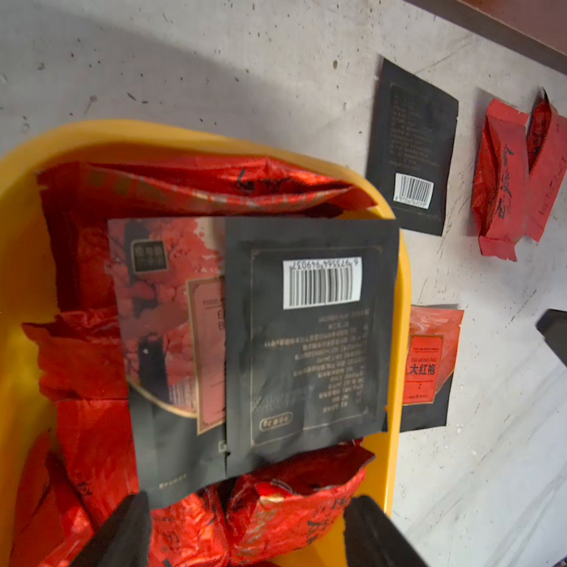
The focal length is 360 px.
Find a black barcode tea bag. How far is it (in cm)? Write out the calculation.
Location: (309, 270)
Endpoints: (309, 450), (313, 219)
Size in pixels = √((313 − 309)² + (450 − 219)²) = 231 px
True size ≈ 8.9 cm
Depth = focal length × true size / size in pixels = 360 × 8.9 / 231 = 13.9 cm
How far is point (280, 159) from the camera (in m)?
0.113
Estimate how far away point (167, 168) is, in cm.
10.0
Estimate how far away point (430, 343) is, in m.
0.266
